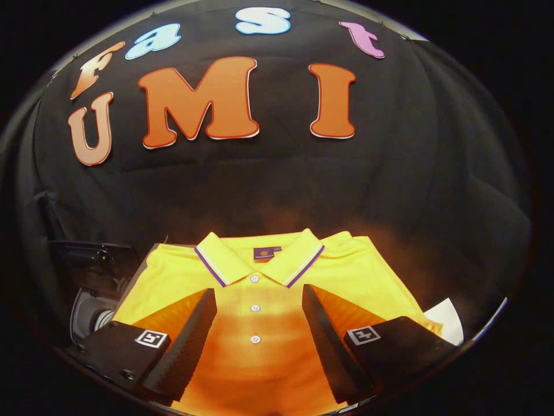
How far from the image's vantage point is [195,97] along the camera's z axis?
1.404 feet

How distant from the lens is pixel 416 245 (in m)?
0.852

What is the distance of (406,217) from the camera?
0.758 meters

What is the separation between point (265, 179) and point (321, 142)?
229mm

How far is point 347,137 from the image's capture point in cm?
55.6

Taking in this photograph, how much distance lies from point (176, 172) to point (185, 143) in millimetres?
112

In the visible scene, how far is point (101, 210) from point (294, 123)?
0.819 metres

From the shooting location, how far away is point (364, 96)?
49.5 centimetres

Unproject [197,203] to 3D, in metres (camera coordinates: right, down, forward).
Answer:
(-0.263, -0.020, 0.587)

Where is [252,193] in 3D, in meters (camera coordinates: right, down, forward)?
(-0.078, -0.053, 0.606)

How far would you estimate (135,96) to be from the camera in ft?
1.207

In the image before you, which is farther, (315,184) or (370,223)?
(370,223)

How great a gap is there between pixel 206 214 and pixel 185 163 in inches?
8.13

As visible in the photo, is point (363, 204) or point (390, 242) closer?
point (363, 204)

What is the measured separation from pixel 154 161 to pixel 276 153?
1.279 feet

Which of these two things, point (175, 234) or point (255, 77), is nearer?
point (255, 77)

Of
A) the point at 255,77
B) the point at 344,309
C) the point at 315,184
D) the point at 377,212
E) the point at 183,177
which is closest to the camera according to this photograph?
the point at 344,309

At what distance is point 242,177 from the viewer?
0.576 metres

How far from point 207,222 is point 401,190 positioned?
79.3 centimetres

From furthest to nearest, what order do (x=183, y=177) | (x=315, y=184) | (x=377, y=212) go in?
(x=377, y=212)
(x=315, y=184)
(x=183, y=177)

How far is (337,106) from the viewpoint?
19.81 inches

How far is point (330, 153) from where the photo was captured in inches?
22.80

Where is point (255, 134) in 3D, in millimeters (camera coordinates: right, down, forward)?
(-60, -248, 519)
